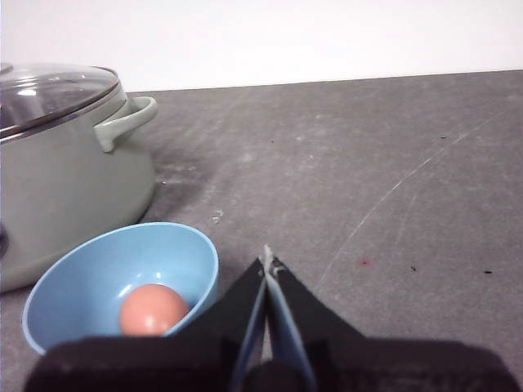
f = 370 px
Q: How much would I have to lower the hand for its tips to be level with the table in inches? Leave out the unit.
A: 5.0
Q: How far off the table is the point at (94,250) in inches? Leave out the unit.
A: 2.1
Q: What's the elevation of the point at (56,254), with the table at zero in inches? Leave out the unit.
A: 1.6
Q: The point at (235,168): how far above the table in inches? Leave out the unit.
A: 0.0
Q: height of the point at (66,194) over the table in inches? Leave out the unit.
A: 3.3
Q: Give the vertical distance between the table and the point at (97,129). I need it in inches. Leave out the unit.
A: 4.7
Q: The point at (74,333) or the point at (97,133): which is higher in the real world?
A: point at (97,133)
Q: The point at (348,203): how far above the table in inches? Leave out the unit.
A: 0.0
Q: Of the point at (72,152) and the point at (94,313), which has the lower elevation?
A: point at (94,313)
